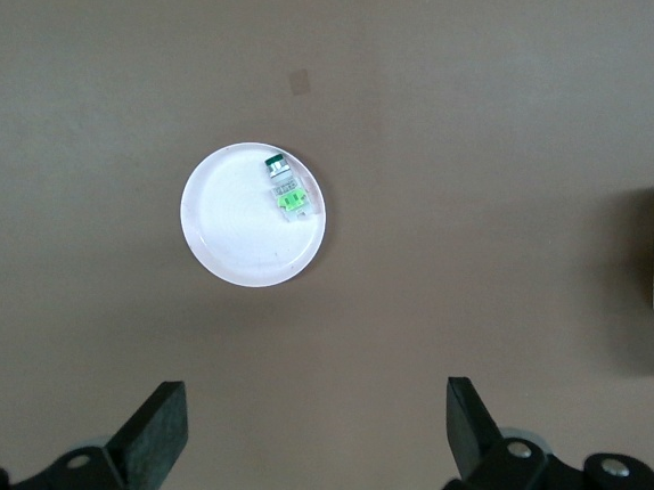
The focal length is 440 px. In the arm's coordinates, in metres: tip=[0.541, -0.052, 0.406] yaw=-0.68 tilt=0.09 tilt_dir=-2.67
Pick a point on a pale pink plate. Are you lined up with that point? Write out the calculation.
Pale pink plate: pixel (225, 229)
Where the gripper would land: (351, 216)
Offset right in the image ~ -0.165 m
Offset up in the image ~ -0.014 m
Image right, in the arm's axes = (cos(yaw), sin(yaw)) = (cos(-0.68), sin(-0.68)) = (0.778, -0.629)
Image up, in the arm's axes = (-sin(yaw), cos(yaw)) = (0.629, 0.778)
Move = offset right * image right + offset up * image up = -0.165 * (0.778, -0.629) + (-0.014) * (0.629, 0.778) = (-0.137, 0.093) m
Target = tip + move = (0.541, -0.052) + (-0.137, 0.093) = (0.404, 0.041) m
Length of the move = sqrt((-0.137)**2 + 0.093**2) = 0.166 m
Lined up (within 0.02 m)? 0.166 >= 0.02, so no
